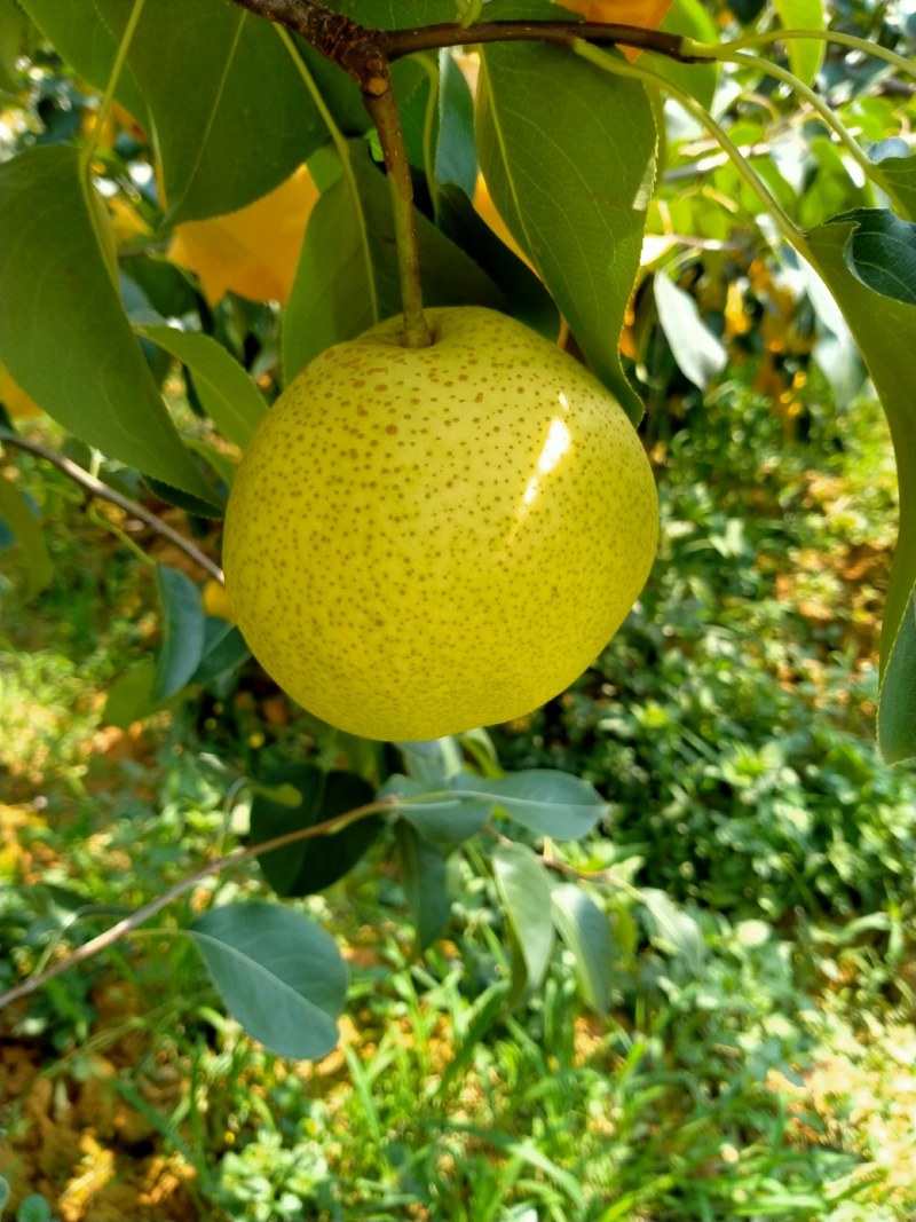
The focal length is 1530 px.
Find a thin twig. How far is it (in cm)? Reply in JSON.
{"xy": [538, 33], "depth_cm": 29.2}
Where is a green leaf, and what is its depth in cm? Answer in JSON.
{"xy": [573, 183], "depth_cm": 31.3}
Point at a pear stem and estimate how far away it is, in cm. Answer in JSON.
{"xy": [402, 214], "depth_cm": 29.4}
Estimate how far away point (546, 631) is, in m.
0.294
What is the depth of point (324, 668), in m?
0.299
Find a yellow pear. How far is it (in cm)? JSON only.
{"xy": [436, 527], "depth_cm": 28.1}
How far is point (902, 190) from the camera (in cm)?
31.5
